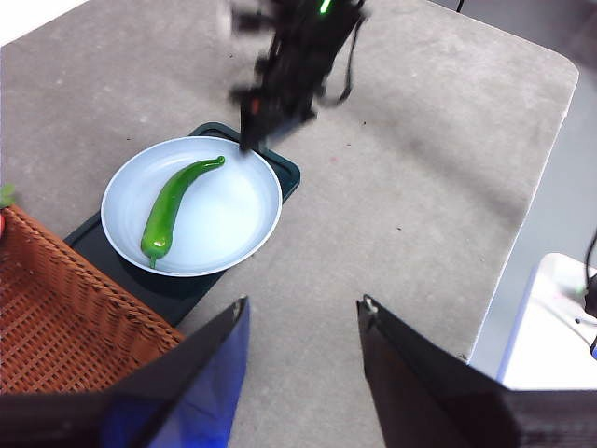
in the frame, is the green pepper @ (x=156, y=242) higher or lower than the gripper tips The green pepper @ (x=156, y=242) is higher in the frame.
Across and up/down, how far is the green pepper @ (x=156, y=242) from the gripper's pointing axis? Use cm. To line the gripper up with the green pepper @ (x=156, y=242) in its own frame, it should move 15.9 centimeters to the left and 10.4 centimeters down.
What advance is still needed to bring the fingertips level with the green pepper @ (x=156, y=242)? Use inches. 11.8 inches along the approach axis.
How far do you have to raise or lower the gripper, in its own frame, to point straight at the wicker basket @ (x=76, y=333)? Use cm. In gripper coordinates, the vertical correction needed to align with the wicker basket @ (x=76, y=333) is 17.3 centimeters down.
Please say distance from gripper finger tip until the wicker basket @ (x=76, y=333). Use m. 0.368 meters from the fingertips.
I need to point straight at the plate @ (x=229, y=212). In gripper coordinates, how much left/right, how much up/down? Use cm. The in-plane displacement from the gripper axis to the plate @ (x=229, y=212) amounts to 9.4 centimeters to the left and 9.5 centimeters down.
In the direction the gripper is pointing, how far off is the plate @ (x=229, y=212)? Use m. The plate @ (x=229, y=212) is 0.375 meters ahead.
